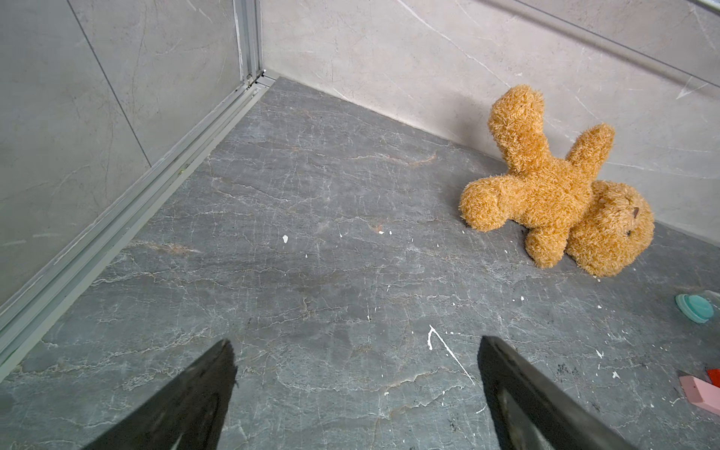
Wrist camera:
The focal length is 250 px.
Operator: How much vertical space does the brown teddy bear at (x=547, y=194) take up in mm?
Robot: 146 mm
